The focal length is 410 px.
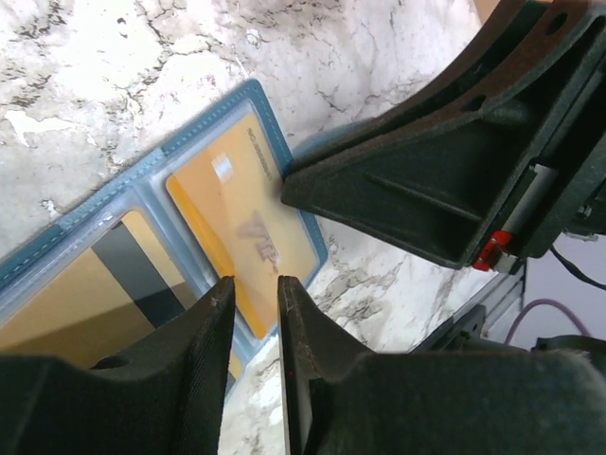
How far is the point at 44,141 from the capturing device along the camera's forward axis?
0.113 meters

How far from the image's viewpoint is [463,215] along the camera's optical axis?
0.542 feet

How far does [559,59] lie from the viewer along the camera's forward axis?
0.143m

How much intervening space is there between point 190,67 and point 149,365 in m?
0.117

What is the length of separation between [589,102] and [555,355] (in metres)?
0.142

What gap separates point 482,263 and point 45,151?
0.545 ft

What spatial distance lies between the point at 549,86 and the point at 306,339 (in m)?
0.123

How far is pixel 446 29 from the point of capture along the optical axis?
340 mm

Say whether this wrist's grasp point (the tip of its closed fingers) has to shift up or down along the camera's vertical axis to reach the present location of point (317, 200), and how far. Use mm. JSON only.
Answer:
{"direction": "up", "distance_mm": 32}

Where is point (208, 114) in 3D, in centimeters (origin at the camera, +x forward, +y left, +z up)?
(15.3, 3.6, 4.3)

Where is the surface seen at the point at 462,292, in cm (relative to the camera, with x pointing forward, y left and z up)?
(44.6, -16.8, -6.9)

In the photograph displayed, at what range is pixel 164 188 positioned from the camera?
145 millimetres

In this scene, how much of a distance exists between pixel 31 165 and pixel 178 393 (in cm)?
8.2

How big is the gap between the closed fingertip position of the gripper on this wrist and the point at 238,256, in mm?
28

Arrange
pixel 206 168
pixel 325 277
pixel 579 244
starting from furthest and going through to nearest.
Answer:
pixel 579 244, pixel 325 277, pixel 206 168

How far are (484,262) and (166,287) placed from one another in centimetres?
13.0

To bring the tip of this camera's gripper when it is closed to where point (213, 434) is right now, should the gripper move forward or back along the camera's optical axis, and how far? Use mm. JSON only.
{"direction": "back", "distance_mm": 34}

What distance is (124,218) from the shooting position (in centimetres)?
13.5

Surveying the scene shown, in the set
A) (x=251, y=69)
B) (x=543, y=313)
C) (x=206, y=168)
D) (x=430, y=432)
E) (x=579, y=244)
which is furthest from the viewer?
(x=543, y=313)

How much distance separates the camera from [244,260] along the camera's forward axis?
0.175 metres

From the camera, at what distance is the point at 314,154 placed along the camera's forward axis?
18.4 centimetres

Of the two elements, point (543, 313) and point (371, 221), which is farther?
point (543, 313)

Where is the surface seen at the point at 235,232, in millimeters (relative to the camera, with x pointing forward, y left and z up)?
(171, 29, -2)

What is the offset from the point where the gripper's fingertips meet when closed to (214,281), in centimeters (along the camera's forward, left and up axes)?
(1.9, 1.9, -0.2)

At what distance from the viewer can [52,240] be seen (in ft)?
0.383

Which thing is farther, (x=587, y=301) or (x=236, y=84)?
(x=587, y=301)

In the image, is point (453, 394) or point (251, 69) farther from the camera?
point (251, 69)
